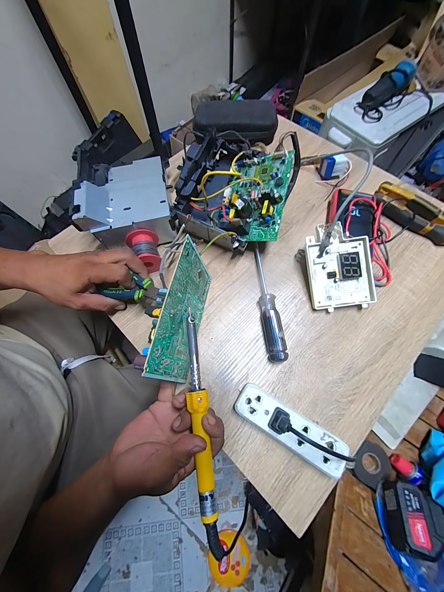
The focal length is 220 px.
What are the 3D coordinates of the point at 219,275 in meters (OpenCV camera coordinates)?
(-0.004, -0.036, 0.383)

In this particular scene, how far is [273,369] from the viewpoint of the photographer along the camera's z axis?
12.82 inches

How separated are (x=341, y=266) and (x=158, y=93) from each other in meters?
1.690

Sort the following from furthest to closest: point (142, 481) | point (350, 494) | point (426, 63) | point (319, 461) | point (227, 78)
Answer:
1. point (227, 78)
2. point (426, 63)
3. point (350, 494)
4. point (319, 461)
5. point (142, 481)

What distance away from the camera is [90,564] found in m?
0.788

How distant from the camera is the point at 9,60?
29.84 inches

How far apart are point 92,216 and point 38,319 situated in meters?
0.302

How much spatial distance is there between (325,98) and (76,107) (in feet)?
4.231

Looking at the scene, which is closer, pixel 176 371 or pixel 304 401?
pixel 176 371

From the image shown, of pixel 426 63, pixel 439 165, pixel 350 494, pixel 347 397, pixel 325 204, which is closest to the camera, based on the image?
pixel 347 397

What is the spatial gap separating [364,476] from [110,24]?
67.41 inches

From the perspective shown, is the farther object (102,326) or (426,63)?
(426,63)

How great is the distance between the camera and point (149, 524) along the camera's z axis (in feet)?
2.719

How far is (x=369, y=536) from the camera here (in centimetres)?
46.9

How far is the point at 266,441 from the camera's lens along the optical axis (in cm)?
29.2

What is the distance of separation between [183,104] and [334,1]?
3.060 ft

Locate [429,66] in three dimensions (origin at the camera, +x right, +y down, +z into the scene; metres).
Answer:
(0.777, -0.860, 0.815)

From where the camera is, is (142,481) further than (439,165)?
No

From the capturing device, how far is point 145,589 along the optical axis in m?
0.767

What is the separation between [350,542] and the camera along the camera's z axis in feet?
1.496

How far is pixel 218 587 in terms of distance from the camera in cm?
75.8

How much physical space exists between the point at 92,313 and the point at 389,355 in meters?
0.623

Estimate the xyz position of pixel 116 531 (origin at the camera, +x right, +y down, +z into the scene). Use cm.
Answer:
(-39.6, 88.9, 82.0)
